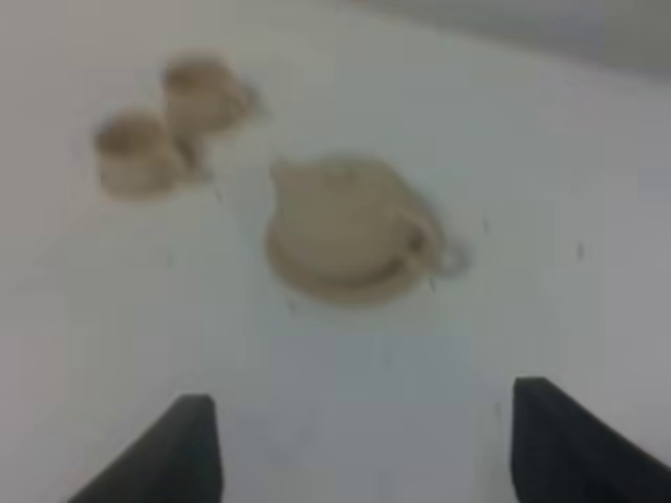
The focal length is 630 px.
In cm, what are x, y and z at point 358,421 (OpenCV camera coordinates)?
(1.3, 8.5, 32.4)

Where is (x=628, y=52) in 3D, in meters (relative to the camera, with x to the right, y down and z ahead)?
(0.249, -0.171, 0.537)

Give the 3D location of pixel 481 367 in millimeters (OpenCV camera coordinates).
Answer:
(79, 59, 338)

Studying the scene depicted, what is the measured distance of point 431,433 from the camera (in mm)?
315

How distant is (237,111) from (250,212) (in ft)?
0.39

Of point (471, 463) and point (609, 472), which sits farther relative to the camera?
point (471, 463)

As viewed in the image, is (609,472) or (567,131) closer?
(609,472)

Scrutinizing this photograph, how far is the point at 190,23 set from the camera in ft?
2.11

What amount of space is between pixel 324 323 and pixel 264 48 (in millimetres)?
331

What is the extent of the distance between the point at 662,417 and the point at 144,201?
355 millimetres

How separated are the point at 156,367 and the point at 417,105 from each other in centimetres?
29.4

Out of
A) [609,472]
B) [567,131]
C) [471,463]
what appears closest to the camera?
[609,472]

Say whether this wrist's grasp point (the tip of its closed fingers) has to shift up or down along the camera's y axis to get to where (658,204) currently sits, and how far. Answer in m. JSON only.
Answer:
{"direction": "up", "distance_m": 0.065}

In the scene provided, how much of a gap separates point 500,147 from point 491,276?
0.443 ft

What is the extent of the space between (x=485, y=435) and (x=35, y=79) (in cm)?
52.0

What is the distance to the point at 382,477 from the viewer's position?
30.3 centimetres

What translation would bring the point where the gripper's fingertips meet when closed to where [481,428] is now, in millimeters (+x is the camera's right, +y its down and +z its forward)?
(69, 55, 195)

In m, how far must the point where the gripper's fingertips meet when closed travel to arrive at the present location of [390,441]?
0.21

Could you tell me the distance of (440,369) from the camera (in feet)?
1.11

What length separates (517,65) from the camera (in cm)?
53.8

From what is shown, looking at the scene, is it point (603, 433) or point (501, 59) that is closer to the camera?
point (603, 433)

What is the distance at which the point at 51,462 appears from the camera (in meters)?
0.33

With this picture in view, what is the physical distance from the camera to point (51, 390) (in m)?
0.36

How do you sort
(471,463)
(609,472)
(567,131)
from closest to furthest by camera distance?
1. (609,472)
2. (471,463)
3. (567,131)

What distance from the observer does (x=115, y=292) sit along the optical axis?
40.5cm

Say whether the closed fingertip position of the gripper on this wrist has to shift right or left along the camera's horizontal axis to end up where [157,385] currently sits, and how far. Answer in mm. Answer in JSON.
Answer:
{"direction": "left", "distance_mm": 102}

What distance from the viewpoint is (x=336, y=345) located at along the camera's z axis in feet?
1.17
